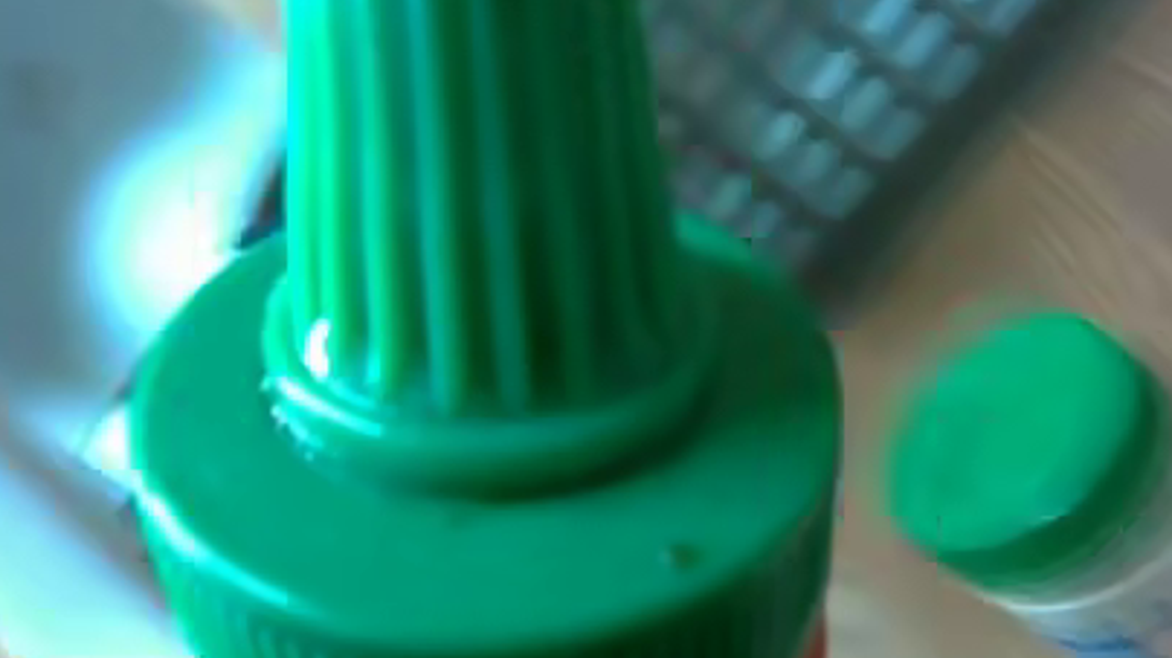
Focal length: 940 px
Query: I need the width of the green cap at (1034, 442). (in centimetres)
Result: Probably around 5.8cm.
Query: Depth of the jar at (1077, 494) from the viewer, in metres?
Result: Roughly 0.187m.
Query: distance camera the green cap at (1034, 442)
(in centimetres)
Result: Estimated at 19.6cm.
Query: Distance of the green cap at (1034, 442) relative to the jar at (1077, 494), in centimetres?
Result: ~1.4cm
